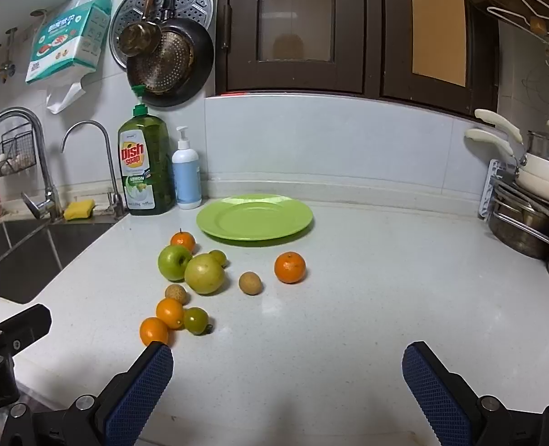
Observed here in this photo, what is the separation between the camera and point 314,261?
0.417 meters

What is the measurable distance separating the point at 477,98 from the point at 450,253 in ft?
1.582

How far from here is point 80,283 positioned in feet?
1.187

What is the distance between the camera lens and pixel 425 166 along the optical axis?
1.995 feet

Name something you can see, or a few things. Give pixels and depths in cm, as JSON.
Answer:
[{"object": "plate", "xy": [255, 218], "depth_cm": 55.7}]

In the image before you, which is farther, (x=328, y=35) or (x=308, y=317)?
(x=328, y=35)

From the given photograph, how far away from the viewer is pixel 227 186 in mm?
677

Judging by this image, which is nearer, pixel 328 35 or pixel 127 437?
pixel 127 437

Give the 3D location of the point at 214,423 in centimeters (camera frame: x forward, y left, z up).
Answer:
(18.4, 5.3, -16.3)

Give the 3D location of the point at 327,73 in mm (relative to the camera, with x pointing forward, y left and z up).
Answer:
(613, -124, 373)

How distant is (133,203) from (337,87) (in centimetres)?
55.7

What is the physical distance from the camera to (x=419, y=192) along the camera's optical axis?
2.050 feet

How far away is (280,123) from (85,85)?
1.904 feet

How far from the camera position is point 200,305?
1.068 feet

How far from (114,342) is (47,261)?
0.639 m

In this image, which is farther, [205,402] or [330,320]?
[330,320]

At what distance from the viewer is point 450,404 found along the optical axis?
0.195 feet

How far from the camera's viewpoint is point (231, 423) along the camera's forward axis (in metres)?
0.185
